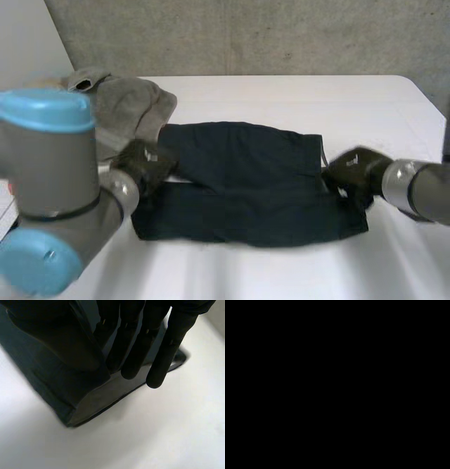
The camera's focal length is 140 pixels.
### Checking: how far is point (214, 317) from my camera right now? No need to be exact. Spell it out.
five hundred forty-three millimetres

### Along the viewing direction, how far away is point (211, 321)? No need to be exact. Spell it out.
five hundred fifty-four millimetres

### What distance separates point (207, 313) from the camera? No need to be exact. Spell it out.
five hundred fifty-four millimetres

